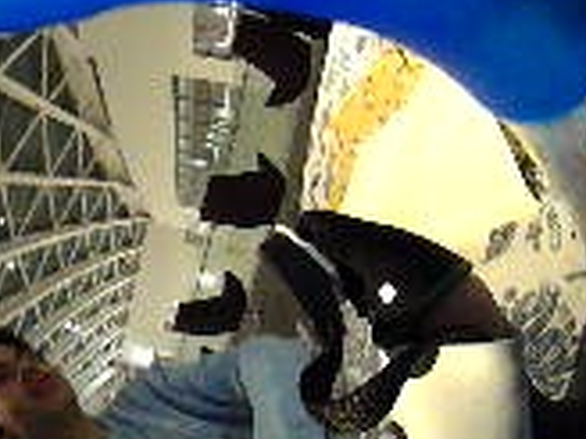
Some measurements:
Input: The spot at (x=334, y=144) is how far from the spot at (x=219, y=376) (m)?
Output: around 0.48 m
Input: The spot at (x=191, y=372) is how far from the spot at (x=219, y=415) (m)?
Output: around 0.10 m
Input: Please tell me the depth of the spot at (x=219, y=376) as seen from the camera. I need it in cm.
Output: around 46 cm
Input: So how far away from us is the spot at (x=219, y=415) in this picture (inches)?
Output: around 18 in
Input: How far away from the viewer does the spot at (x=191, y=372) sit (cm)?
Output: around 49 cm
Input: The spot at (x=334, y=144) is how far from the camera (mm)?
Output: around 542 mm
